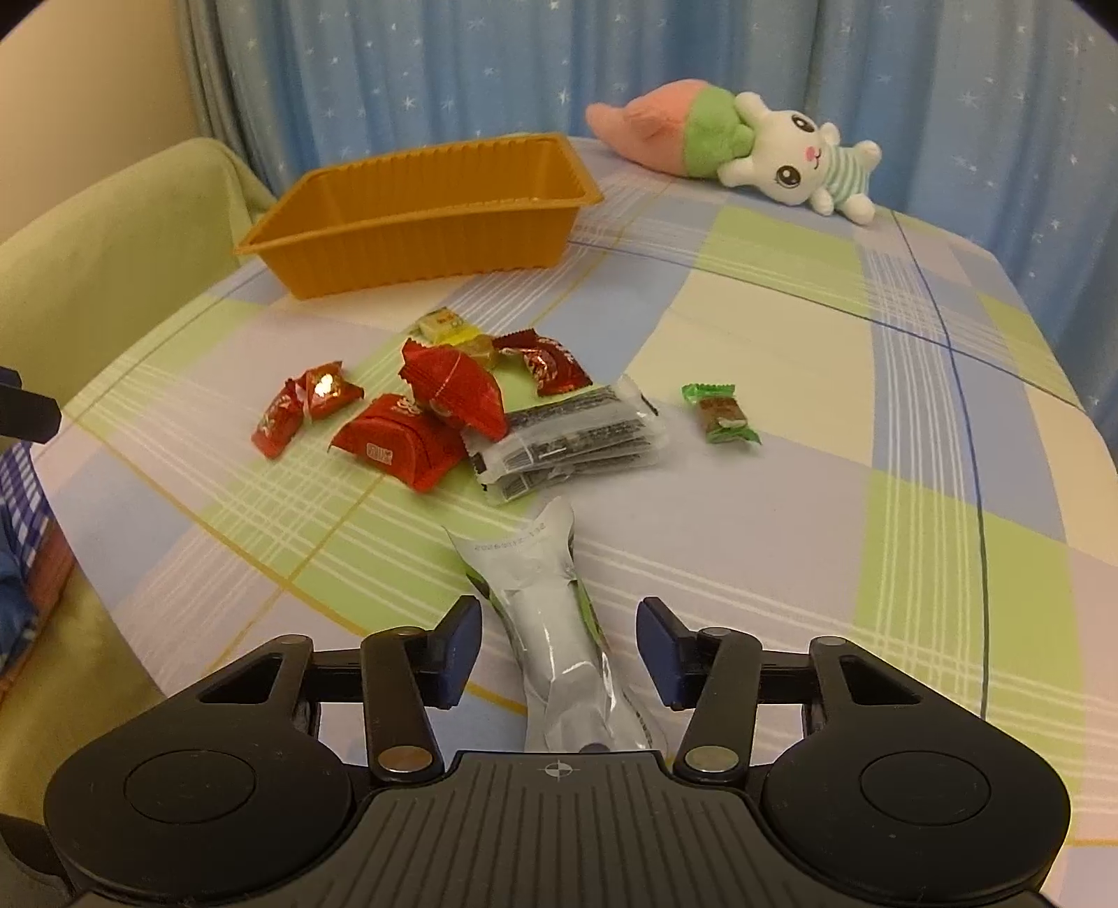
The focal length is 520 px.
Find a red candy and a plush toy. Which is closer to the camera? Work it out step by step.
Red candy: pixel (397, 436), depth ≈ 22.6 cm
Plush toy: pixel (797, 162), depth ≈ 45.6 cm
Depths: 22.6 < 45.6
Closer: red candy
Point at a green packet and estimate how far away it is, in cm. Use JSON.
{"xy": [724, 420], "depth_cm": 24.1}
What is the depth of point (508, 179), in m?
0.461
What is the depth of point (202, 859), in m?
0.033
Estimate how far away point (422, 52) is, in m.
0.717
